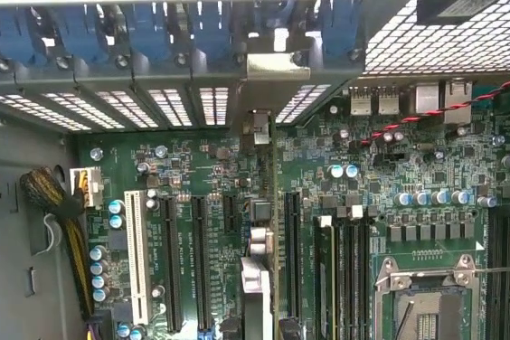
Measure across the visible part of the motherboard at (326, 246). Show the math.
Actual span ~ 28.3 cm
Edges: (89, 246), (500, 246)
Apparent span = 500 - 89 = 411 px
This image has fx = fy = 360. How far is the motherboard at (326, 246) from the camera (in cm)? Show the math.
Depth = focal length * actual span / apparent span = 360 * 28.3 / 411 = 24.8 cm
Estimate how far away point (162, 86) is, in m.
0.14
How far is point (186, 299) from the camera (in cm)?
24.3
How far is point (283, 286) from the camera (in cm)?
24.3
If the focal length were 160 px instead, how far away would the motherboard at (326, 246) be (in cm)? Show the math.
Depth = focal length * actual span / apparent span = 160 * 28.3 / 411 = 11.0 cm
